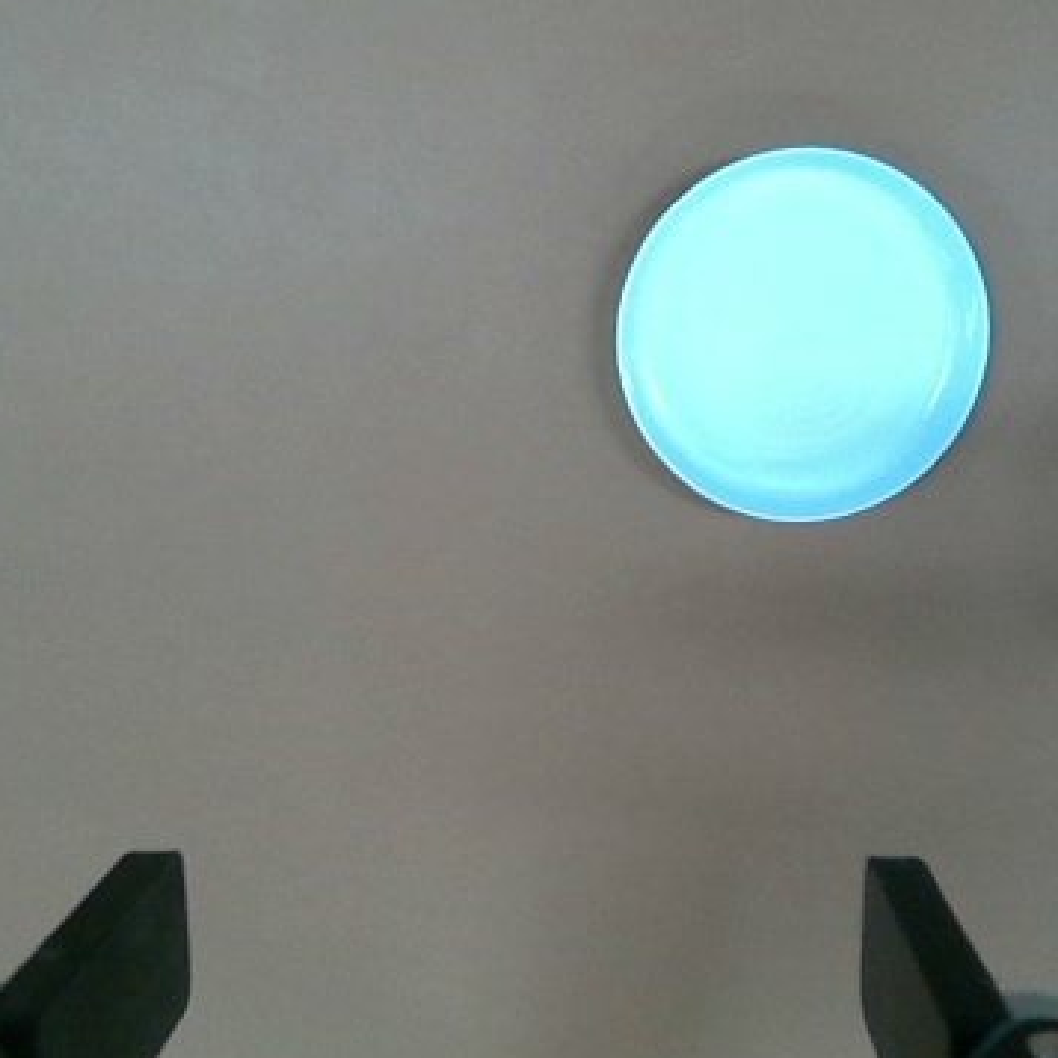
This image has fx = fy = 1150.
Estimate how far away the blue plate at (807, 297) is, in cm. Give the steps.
True size ≈ 18.5 cm
Opposite edges: (803, 149), (803, 520)
Size in the image = 520 - 149 = 371 px
Distance = focal length * true size / size in the image = 1150 * 18.5 / 371 = 57.3 cm
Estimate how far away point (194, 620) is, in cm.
61.9
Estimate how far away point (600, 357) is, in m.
0.593
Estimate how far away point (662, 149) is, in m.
0.575
